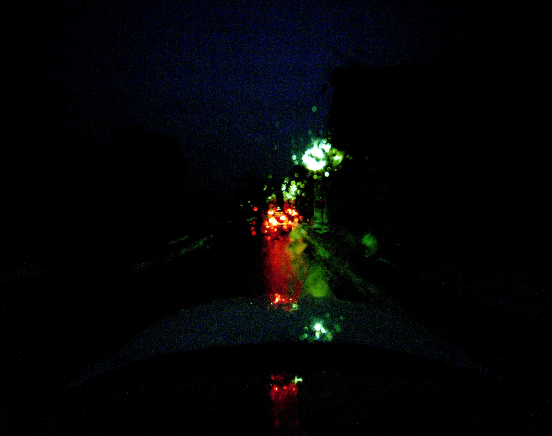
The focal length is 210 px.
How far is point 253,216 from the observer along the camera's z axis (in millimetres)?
51601

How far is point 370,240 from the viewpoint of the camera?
24.2 feet

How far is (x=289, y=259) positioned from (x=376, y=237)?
10.5 feet

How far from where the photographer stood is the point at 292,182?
5612 centimetres

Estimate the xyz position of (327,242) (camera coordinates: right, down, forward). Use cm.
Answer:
(256, 134, 1108)

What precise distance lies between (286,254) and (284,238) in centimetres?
526

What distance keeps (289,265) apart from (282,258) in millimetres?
991

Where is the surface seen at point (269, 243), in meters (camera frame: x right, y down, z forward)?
(-0.58, 1.51, 11.95)

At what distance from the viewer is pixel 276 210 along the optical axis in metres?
54.9

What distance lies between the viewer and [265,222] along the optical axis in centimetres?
1744

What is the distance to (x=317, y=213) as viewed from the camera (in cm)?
2640

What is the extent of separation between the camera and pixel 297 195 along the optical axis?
53.6m

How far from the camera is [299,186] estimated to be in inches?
2067

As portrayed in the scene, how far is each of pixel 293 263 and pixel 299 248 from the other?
309cm

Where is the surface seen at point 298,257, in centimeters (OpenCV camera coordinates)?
(70, 154, 799)

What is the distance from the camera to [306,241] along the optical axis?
12.2 metres
